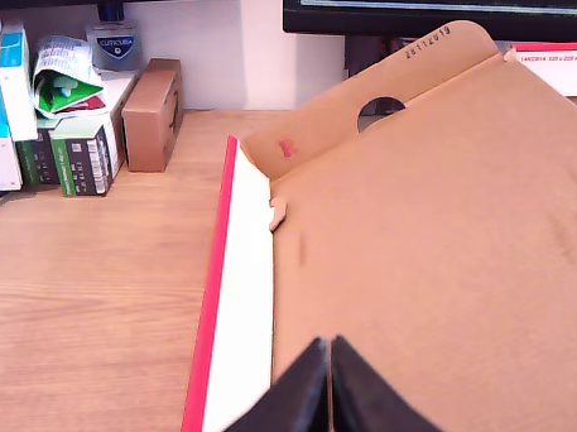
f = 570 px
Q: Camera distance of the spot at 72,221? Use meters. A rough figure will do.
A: Estimated at 0.43 m.
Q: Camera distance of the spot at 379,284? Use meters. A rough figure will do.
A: Estimated at 0.28 m.
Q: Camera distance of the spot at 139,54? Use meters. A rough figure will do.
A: Estimated at 0.60 m.
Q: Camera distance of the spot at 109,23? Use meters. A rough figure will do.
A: Estimated at 0.59 m.
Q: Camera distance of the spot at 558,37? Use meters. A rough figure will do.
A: Estimated at 0.46 m.
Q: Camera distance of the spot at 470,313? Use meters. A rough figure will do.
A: Estimated at 0.23 m.
